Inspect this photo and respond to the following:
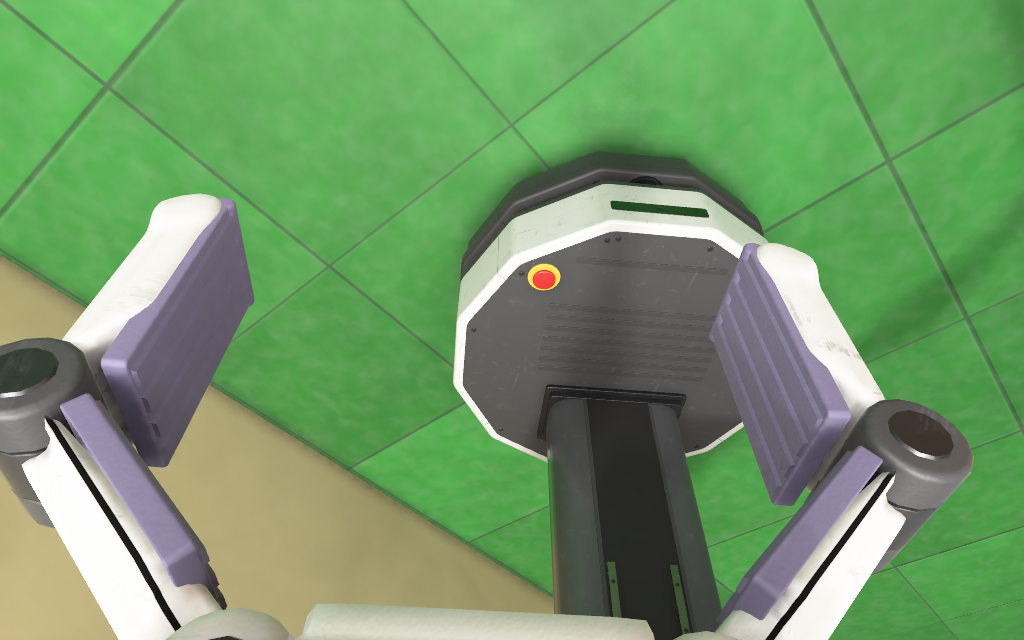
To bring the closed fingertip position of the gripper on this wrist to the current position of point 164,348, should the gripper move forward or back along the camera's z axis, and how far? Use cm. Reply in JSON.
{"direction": "back", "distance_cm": 3.5}

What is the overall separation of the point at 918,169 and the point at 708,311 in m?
0.477

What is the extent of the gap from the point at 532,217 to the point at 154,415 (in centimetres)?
92.7

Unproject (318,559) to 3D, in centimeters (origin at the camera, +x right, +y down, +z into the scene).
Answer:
(-43.2, 53.5, 150.2)

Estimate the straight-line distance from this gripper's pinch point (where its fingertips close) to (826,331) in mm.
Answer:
63

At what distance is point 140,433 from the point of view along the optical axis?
10.1cm

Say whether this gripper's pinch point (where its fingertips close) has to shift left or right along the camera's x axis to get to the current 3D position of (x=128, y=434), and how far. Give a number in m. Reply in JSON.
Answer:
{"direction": "left", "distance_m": 0.057}

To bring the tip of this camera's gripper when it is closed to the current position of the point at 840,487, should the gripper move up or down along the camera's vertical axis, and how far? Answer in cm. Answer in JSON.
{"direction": "down", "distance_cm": 3.2}

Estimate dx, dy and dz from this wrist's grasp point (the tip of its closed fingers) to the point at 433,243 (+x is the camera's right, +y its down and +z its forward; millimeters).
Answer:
(-141, -131, 1110)

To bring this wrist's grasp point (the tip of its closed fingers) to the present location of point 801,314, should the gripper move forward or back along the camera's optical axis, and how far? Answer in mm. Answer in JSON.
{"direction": "back", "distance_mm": 22}

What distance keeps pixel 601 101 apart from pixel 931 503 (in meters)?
1.044

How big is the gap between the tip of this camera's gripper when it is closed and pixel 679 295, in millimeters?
899

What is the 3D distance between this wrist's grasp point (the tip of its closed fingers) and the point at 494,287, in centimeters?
85.6

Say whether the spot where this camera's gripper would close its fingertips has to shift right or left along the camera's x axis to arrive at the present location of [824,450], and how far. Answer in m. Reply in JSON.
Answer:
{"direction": "right", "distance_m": 0.052}

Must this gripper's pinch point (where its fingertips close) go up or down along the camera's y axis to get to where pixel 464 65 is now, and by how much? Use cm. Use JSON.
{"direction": "up", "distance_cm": 37.9}

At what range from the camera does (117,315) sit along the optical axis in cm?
9.7

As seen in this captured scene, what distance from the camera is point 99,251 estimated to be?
1263 millimetres

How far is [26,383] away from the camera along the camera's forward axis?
8.6 cm

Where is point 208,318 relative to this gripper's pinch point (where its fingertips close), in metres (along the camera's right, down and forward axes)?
(-0.049, 0.010, -0.018)

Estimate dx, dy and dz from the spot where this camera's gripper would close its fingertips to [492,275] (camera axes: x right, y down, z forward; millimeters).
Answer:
(-24, -55, 854)
